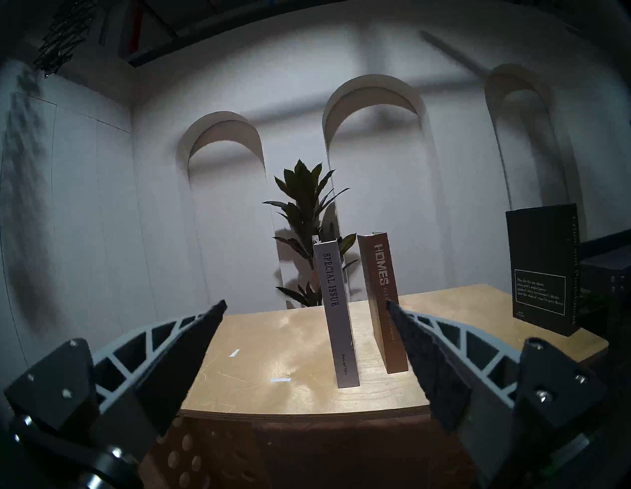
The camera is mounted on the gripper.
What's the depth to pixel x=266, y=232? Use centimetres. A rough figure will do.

In this image, the depth of pixel x=266, y=232 is roughly 205cm.

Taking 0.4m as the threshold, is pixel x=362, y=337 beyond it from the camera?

Yep.

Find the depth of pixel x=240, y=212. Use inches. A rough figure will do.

The distance from the camera to pixel x=240, y=212 is 82in.

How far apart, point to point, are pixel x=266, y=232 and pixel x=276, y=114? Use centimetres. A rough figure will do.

Straight-line distance, pixel x=266, y=232 to pixel x=276, y=114: 95cm.

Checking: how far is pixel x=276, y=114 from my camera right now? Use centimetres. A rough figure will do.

From where the picture was taken, pixel x=276, y=114 is about 183cm away.

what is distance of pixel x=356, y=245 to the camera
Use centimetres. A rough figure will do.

Measured from the camera, pixel x=356, y=245 is 199cm away.

